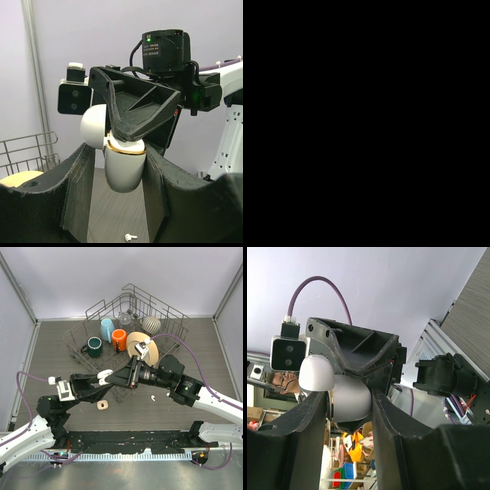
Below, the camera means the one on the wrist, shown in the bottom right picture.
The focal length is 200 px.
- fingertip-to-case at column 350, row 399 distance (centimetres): 2.4
